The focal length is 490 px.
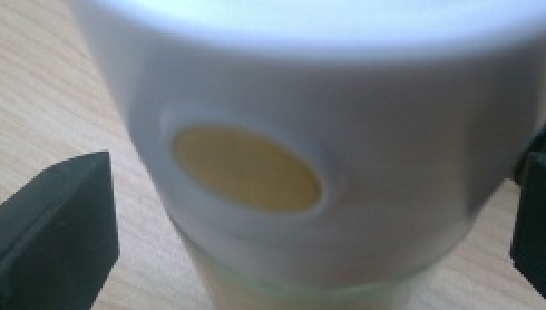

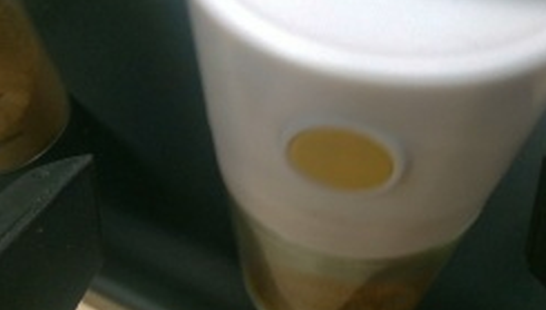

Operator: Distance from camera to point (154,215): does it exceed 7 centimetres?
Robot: yep
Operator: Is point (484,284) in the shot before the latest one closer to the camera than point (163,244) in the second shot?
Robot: yep
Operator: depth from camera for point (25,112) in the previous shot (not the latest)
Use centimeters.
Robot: 17.2 centimetres
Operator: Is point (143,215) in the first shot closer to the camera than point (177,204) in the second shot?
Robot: yep
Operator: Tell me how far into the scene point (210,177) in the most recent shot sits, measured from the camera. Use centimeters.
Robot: 17.7 centimetres
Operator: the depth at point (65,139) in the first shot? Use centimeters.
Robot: 16.3 centimetres
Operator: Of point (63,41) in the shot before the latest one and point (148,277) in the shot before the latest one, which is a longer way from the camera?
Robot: point (63,41) in the shot before the latest one
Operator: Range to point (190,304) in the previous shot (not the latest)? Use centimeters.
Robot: 12.6 centimetres
